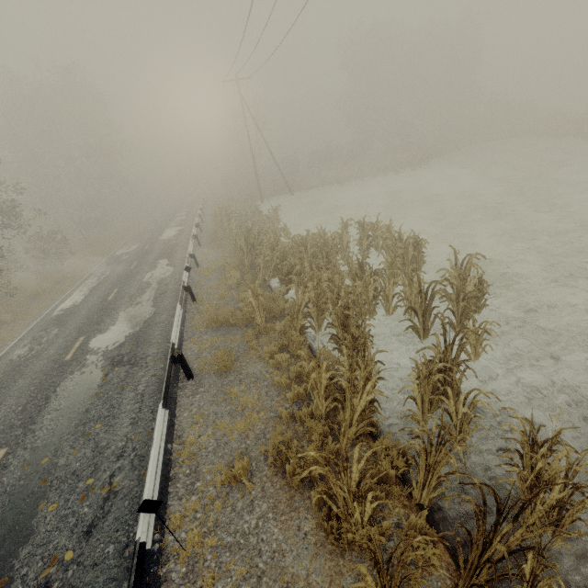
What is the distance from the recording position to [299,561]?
13.0 feet

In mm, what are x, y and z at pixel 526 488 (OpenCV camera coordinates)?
(2770, 2311, 3496)

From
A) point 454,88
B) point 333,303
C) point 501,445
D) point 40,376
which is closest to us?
point 501,445

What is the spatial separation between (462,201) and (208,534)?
2057 centimetres

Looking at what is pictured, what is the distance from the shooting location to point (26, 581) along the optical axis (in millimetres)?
4258

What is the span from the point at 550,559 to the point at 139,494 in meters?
6.09

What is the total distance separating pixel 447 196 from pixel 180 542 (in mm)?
22672

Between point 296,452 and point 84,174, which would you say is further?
point 84,174

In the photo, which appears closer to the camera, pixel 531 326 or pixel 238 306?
pixel 531 326

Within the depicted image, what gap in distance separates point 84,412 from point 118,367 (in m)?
1.75

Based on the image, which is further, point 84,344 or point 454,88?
point 454,88

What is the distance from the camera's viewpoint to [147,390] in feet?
25.0

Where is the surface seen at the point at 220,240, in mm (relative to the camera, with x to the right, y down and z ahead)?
(-4852, -3571, 19531)

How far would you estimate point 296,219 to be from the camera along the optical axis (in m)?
24.9

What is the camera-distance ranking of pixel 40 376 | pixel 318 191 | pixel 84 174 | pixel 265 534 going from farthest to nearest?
pixel 84 174
pixel 318 191
pixel 40 376
pixel 265 534

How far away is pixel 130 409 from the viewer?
710cm

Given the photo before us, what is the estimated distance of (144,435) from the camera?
6312mm

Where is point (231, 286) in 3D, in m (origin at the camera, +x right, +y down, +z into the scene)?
(-2.69, -0.34, 12.77)

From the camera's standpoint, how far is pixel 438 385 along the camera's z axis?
5.19 m

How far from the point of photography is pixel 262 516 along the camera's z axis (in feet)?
14.9
